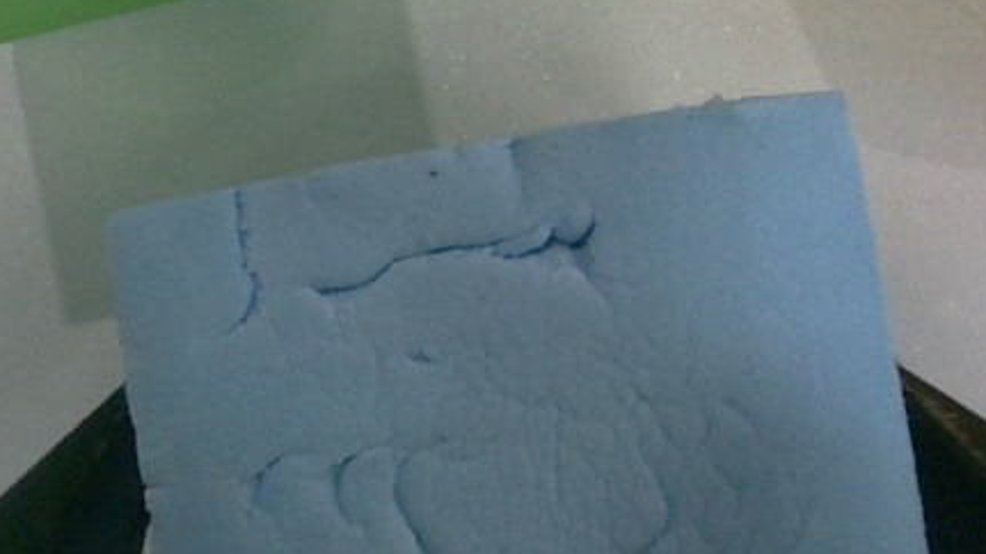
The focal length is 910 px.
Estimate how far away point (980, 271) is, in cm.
13.3
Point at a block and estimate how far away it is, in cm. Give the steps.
Pixel: (522, 429)
Opposite edges: (152, 519), (900, 400)
Span in pixels = √((900 - 152)² + (519 - 400)²) = 757 px
True span ≈ 5.9 cm
Depth = focal length · true span / span in pixels = 910 · 5.9 / 757 = 7.1 cm
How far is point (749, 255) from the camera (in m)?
0.071
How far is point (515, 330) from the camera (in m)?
0.072
